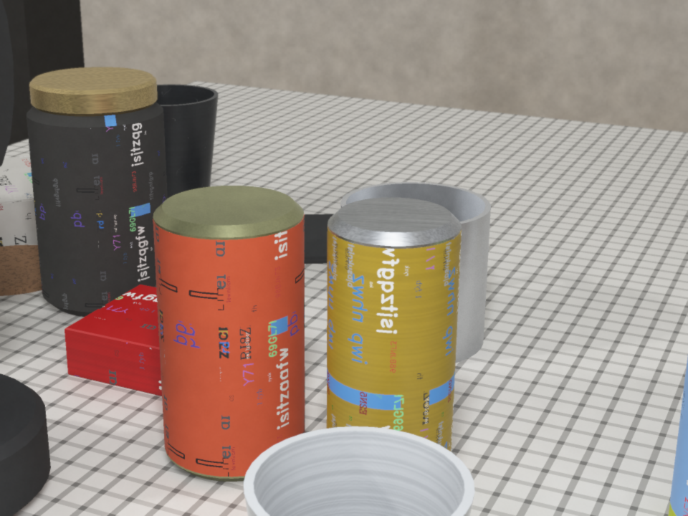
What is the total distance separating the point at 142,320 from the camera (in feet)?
2.032

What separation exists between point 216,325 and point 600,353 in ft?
0.849

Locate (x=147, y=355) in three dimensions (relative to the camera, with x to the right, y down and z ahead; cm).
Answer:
(-10.1, 5.0, 59.1)

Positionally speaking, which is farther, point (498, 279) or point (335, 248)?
point (498, 279)

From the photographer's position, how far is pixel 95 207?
0.663 metres

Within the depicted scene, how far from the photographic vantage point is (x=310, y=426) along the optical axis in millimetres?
569

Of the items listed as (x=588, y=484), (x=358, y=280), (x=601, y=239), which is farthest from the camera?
(x=601, y=239)

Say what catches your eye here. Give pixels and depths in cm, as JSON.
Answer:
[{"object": "can", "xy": [230, 325], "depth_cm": 48.8}]

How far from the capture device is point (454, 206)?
2.213ft

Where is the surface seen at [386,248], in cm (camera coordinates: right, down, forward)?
(1.6, -0.4, 43.1)

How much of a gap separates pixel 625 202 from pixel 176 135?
1.192ft

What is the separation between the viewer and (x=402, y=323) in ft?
1.450

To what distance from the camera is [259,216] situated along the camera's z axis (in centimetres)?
48.9

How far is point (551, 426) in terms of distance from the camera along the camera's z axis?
0.571 m

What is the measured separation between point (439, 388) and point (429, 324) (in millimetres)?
30

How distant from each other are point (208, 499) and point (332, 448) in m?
0.142

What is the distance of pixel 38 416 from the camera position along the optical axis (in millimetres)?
505

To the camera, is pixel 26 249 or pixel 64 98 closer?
pixel 64 98
